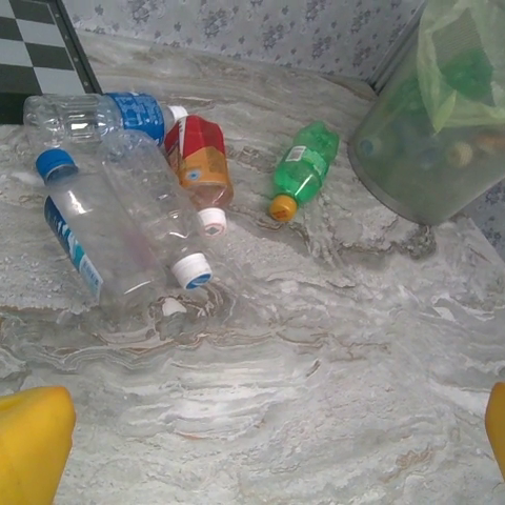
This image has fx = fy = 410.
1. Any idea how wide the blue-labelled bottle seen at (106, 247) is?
around 0.06 m
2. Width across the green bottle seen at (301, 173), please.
around 0.06 m
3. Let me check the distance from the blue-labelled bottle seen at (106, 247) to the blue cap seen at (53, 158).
around 0.11 m
